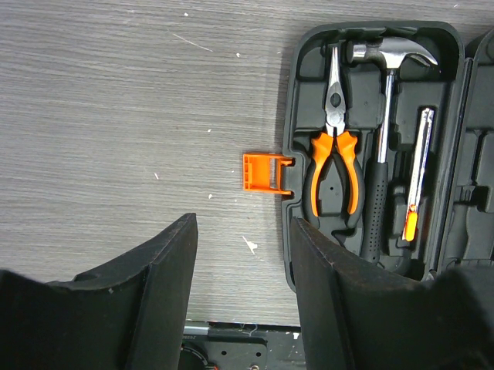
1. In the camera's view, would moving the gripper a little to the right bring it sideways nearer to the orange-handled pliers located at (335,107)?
yes
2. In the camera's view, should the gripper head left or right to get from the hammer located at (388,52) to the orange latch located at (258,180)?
left
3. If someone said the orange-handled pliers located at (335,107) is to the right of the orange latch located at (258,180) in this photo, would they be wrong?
no
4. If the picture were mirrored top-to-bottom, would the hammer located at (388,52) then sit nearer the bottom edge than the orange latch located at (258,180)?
yes
